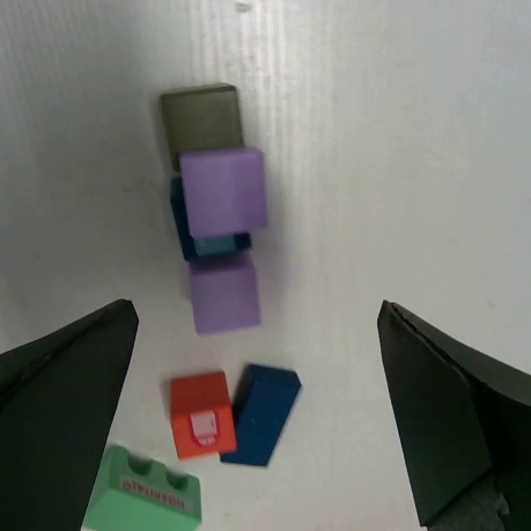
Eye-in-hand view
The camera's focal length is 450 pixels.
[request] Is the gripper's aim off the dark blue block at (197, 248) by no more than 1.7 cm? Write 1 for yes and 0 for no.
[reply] 0
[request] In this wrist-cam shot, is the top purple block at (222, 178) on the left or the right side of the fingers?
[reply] left
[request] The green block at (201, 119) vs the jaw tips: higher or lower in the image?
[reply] higher
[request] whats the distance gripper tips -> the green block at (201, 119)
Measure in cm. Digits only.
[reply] 7.4
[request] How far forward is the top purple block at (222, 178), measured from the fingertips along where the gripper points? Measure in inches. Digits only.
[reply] 1.7
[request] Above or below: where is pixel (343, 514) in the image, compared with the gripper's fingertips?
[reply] below
